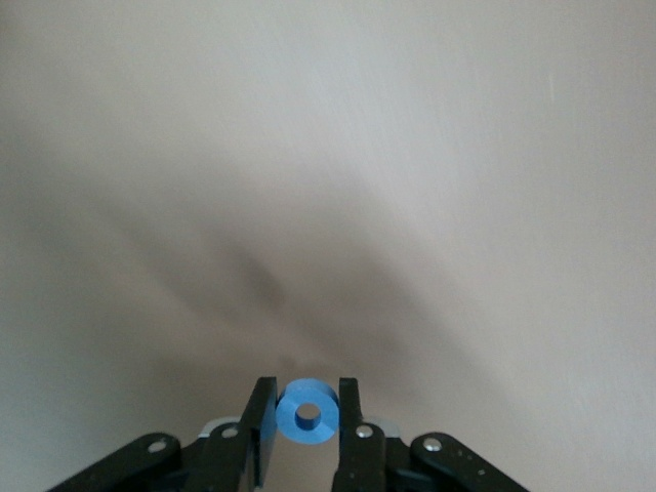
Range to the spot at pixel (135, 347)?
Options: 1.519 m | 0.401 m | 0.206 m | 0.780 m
0.206 m
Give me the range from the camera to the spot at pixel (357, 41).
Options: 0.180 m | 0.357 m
0.180 m
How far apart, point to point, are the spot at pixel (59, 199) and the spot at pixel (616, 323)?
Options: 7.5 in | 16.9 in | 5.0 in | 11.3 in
11.3 in
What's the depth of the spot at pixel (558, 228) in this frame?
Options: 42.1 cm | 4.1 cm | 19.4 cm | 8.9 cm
19.4 cm
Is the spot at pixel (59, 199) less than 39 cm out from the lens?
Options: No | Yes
Yes
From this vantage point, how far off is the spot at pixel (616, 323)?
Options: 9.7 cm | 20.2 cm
20.2 cm
